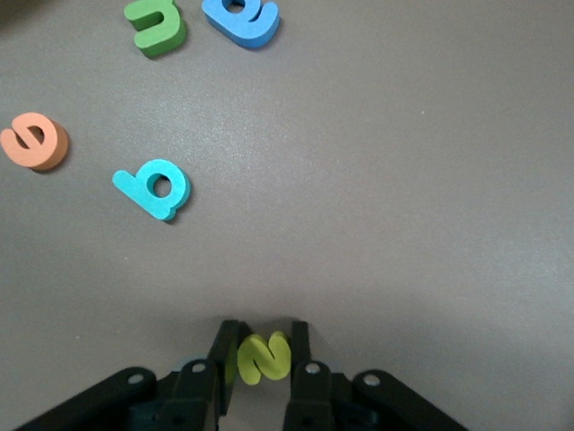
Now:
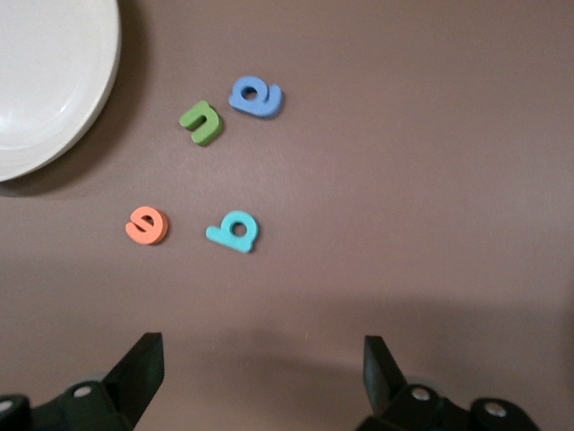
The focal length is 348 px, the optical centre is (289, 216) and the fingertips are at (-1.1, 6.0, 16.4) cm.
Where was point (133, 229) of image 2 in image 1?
[11, 139]
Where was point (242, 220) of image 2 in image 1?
[168, 176]
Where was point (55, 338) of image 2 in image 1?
out of view
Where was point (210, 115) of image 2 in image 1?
[170, 15]
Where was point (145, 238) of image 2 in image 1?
[26, 158]
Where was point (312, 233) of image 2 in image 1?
[260, 222]
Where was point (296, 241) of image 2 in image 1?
[236, 225]
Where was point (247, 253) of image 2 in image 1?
[164, 222]
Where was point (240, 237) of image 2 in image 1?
[160, 198]
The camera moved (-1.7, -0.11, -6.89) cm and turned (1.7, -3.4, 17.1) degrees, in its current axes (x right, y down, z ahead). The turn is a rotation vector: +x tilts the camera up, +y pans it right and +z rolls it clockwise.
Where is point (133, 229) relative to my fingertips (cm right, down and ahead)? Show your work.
Match in image 1: (11, 139)
Lens distortion: small
Without the rotation = (11, 139) rotated by (-1.7, 3.4, -17.1) degrees = (36, 231)
Shift in x = 36 - 133 = -97 px
Pixels from centre = 36 - 289 = -253 px
Depth = (focal length × move right - pixels from centre × move ahead) / shift = (348 × (-1.7) - (-253) × (-6.89)) / (-97) = (-591.6 - 1743.17) / (-97) = -2334.77 / (-97) = 24.1 cm
Right of the camera = (x - centre x) × depth / focal length = (133 - 289) × 24.1 / 348 = -10.8 cm
Down from the camera = (y - centre y) × depth / focal length = (229 - 216) × 24.1 / 348 = 0.9 cm
From the fingertips = (right, down, depth) - fingertips = (-10.8, 0.9, 24.1) - (-1.1, 6.0, 16.4) = (-9.7, -5.1, 7.7) cm
Between the fingers? no
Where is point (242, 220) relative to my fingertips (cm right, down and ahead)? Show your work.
Match in image 1: (168, 176)
Lens distortion: small
Without the rotation = (168, 176) rotated by (-1.7, 3.4, -17.1) degrees = (186, 220)
Shift in x = 186 - 242 = -56 px
Pixels from centre = 186 - 289 = -103 px
Depth = (focal length × move right - pixels from centre × move ahead) / shift = (348 × (-1.7) - (-103) × (-6.89)) / (-56) = (-591.6 - 709.67) / (-56) = -1301.27 / (-56) = 23.2 cm
Right of the camera = (x - centre x) × depth / focal length = (242 - 289) × 23.2 / 348 = -3.1 cm
Down from the camera = (y - centre y) × depth / focal length = (220 - 216) × 23.2 / 348 = 0.3 cm
From the fingertips = (right, down, depth) - fingertips = (-3.1, 0.3, 23.2) - (-1.1, 6.0, 16.4) = (-2.0, -5.7, 6.8) cm
Between the fingers? no
